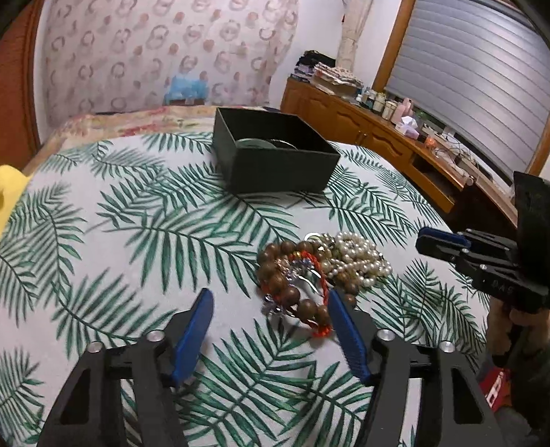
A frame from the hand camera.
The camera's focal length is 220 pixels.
Please tell me the depth of the wooden sideboard at x=373, y=140 as seen from the camera. Report lengths in meters.
1.30 m.
Estimate the distance from the camera to the black box at x=275, y=158. Report lengths in meters.
0.22 m.
How much is the distance from the wooden sideboard at x=373, y=140 to the black box at x=275, y=158? Report lengths in meters.
1.36 m.
Camera-to-spot at x=168, y=94 range? Report lengths in meters.
1.56 m.
Estimate the distance from the camera to the spot at x=153, y=147. Report lengths in meters.
0.27 m.
